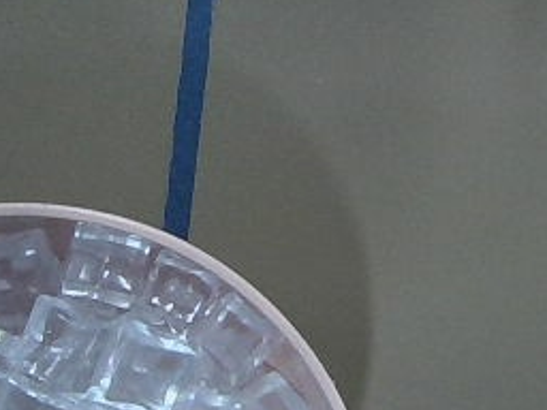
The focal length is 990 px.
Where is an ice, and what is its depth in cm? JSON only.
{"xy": [110, 261], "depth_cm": 31.1}
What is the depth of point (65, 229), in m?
0.31
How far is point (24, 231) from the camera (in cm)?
31.9
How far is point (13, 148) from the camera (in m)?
0.37
